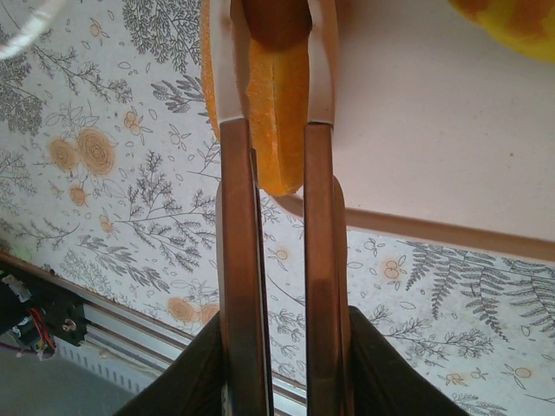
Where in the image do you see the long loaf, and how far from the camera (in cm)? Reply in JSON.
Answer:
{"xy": [276, 147], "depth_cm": 13.9}

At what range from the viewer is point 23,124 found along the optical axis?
300 mm

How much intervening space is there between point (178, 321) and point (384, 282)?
202mm

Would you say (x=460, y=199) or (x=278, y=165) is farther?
(x=460, y=199)

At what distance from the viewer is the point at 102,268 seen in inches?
13.26

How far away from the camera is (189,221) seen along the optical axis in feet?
0.891

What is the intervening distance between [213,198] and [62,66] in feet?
0.519

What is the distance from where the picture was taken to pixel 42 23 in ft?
0.825

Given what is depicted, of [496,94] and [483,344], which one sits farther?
[483,344]

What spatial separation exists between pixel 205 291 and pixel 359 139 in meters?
0.186

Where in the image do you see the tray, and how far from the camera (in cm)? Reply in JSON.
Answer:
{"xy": [434, 130], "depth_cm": 18.1}

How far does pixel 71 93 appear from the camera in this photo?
267 mm

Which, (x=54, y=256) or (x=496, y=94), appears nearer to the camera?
(x=496, y=94)

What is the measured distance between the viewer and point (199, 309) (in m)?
0.307

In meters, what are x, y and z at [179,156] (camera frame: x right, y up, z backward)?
(-0.074, 0.041, -0.252)

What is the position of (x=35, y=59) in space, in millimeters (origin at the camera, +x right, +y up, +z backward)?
(-194, 121, -267)

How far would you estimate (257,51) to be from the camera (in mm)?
118

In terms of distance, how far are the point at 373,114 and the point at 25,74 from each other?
0.283m

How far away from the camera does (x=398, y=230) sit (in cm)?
20.4
